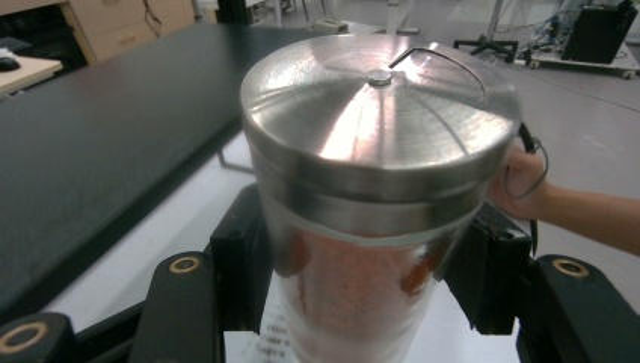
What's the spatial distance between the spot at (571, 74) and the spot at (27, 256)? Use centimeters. 305.7 centimeters
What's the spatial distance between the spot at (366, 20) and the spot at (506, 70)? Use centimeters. 160.0 centimeters
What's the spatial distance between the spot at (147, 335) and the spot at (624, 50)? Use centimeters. 351.5 centimeters
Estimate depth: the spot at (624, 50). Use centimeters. 247.5 centimeters
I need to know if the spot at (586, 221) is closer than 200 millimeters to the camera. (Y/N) N
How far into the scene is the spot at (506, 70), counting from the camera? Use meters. 2.439 meters
